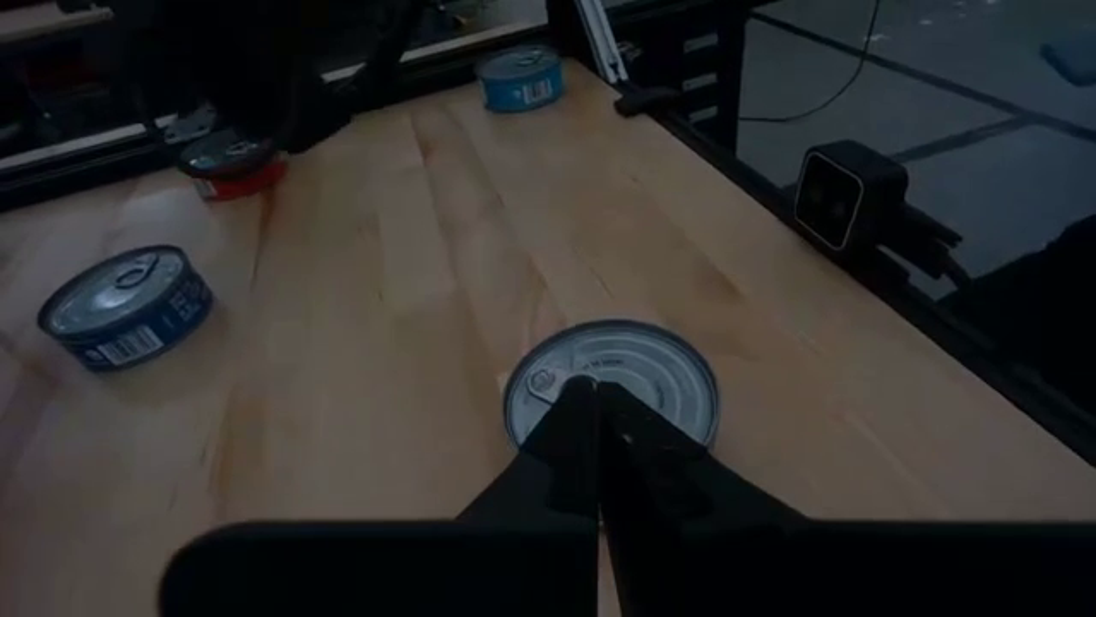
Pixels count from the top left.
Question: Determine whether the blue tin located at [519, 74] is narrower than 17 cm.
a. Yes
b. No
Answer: a

